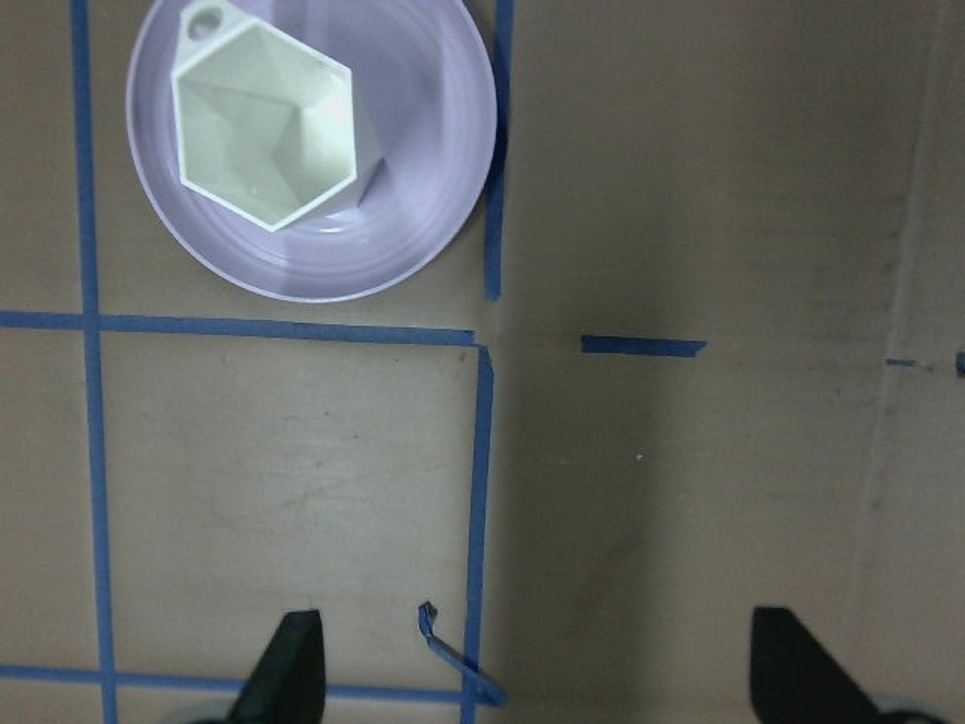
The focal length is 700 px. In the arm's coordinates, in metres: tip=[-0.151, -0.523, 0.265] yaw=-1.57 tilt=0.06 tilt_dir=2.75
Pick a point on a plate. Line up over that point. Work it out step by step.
Plate: pixel (416, 59)
Spot straight below the gripper: (517, 386)
Gap right in the picture ≈ -0.056 m
Gap up in the picture ≈ 0.187 m
Picture right, in the arm's axes = (cos(yaw), sin(yaw)) = (cos(-1.57), sin(-1.57)) = (0.001, -1.000)
Picture up, in the arm's axes = (-sin(yaw), cos(yaw)) = (1.000, 0.001)
Move = gap right * picture right + gap up * picture up = -0.056 * (0.001, -1.000) + 0.187 * (1.000, 0.001) = (0.187, 0.056) m
New position = tip + move = (-0.151, -0.523) + (0.187, 0.056) = (0.036, -0.467) m
Length of the move = sqrt(0.187^2 + 0.056^2) = 0.195 m
Lined up to begin with (within 0.02 m)? 0.195 >= 0.02, so no
